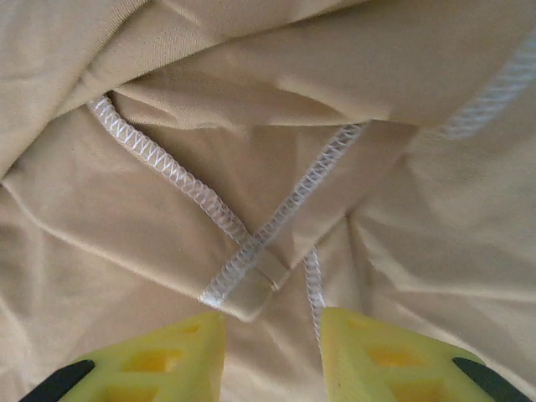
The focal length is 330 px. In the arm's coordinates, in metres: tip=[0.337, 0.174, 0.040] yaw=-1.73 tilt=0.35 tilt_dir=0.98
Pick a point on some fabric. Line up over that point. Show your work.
Fabric: pixel (420, 222)
Where the gripper would land: (291, 287)
Gap right in the image ≈ 0.038 m
Gap up in the image ≈ 0.026 m
Image right, in the arm's axes = (cos(yaw), sin(yaw)) = (cos(-1.73), sin(-1.73)) = (-0.159, -0.987)
Image up, in the arm's axes = (-sin(yaw), cos(yaw)) = (0.987, -0.159)
Move = gap right × image right + gap up × image up = 0.038 × (-0.159, -0.987) + 0.026 × (0.987, -0.159) = (0.020, -0.042) m
Target = tip + move = (0.337, 0.174) + (0.020, -0.042) = (0.357, 0.132) m
Length of the move = √(0.020² + (-0.042)²) = 0.047 m
Lined up before the move (within 0.02 m)? 0.047 ≥ 0.02, so no
